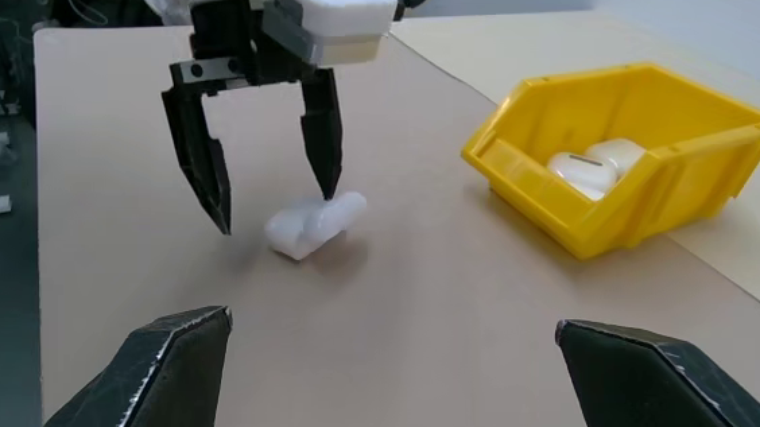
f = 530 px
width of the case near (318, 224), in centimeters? Best guess: 2.6 centimeters.
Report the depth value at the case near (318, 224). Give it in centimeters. Estimated at 29.1 centimeters.
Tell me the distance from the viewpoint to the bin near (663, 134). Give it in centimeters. Somewhere near 39.3 centimeters.
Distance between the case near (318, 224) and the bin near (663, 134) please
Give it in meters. Somewhere around 0.283 meters.
